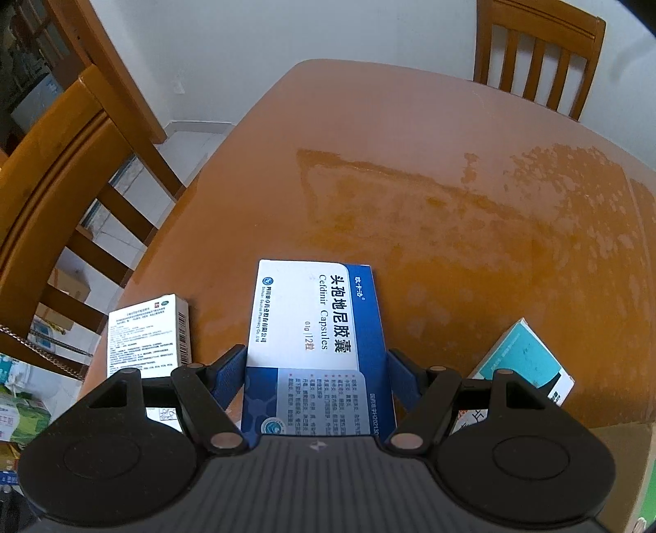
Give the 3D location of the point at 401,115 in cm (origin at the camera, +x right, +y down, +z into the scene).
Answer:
(8.8, -17.4, 27.9)

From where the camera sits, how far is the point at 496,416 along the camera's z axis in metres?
0.061

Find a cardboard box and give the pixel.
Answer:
[619, 459]

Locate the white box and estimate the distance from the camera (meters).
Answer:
(148, 336), 0.189 meters

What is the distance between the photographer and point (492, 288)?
0.192 meters

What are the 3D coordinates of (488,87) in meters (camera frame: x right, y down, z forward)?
(0.223, -0.255, 0.294)

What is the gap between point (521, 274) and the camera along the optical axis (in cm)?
19.3

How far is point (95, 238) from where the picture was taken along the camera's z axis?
133.9 cm

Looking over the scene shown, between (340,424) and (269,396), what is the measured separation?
31 millimetres

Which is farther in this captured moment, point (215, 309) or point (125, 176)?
point (125, 176)

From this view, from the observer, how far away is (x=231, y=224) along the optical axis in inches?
9.72

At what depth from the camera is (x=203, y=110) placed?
137.8cm

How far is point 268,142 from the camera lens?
0.940 feet

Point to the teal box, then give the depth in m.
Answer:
(525, 361), 0.144 m

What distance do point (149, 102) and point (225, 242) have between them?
1.732 metres

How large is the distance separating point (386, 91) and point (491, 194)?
181mm

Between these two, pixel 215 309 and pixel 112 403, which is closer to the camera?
pixel 112 403

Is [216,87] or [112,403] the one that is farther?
[216,87]

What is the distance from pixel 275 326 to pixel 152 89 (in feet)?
6.103

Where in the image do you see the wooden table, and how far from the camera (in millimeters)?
(410, 205), 230 millimeters

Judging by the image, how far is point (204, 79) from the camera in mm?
1157
